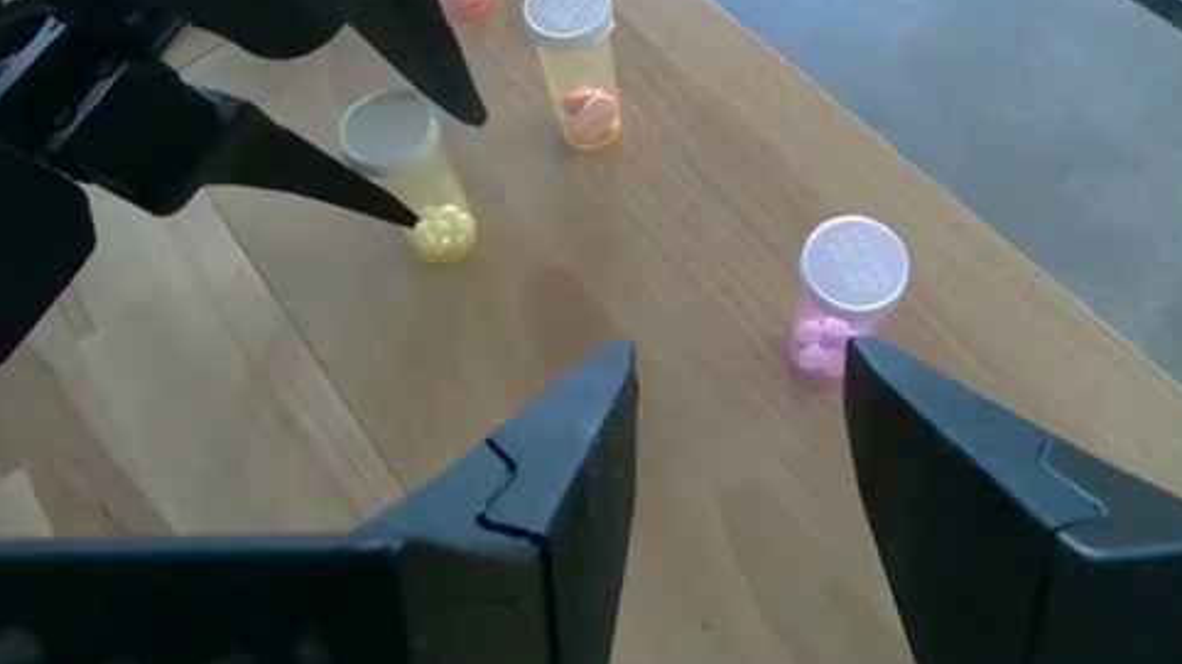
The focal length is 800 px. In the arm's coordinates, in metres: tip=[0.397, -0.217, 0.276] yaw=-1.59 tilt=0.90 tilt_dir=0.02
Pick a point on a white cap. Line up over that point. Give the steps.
White cap: at (567, 8)
Spot straight below the gripper: (743, 547)
Offset right in the picture ≈ -0.049 m
Offset up in the picture ≈ 0.143 m
Picture right, in the arm's axes = (cos(yaw), sin(yaw)) = (cos(-1.59), sin(-1.59)) = (-0.019, -1.000)
Picture up, in the arm's axes = (-sin(yaw), cos(yaw)) = (1.000, -0.019)
Move = offset right × picture right + offset up × picture up = -0.049 × (-0.019, -1.000) + 0.143 × (1.000, -0.019) = (0.144, 0.046) m
Target = tip + move = (0.397, -0.217) + (0.144, 0.046) = (0.541, -0.171) m
Length of the move = √(0.144² + 0.046²) = 0.151 m
Lined up already (within 0.02 m)? 0.151 ≥ 0.02, so no
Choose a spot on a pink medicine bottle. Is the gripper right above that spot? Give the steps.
Pink medicine bottle: at (854, 256)
Spot straight below the gripper: (743, 547)
Offset right in the picture ≈ 0.029 m
Offset up in the picture ≈ 0.058 m
Picture right, in the arm's axes = (cos(yaw), sin(yaw)) = (cos(-1.59), sin(-1.59)) = (-0.019, -1.000)
Picture up, in the arm's axes = (-sin(yaw), cos(yaw)) = (1.000, -0.019)
Move = offset right × picture right + offset up × picture up = 0.029 × (-0.019, -1.000) + 0.058 × (1.000, -0.019) = (0.057, -0.030) m
Target = tip + move = (0.397, -0.217) + (0.057, -0.030) = (0.454, -0.247) m
Length of the move = √(0.057² + (-0.030)²) = 0.064 m
Lined up (within 0.02 m)? 0.064 ≥ 0.02, so no
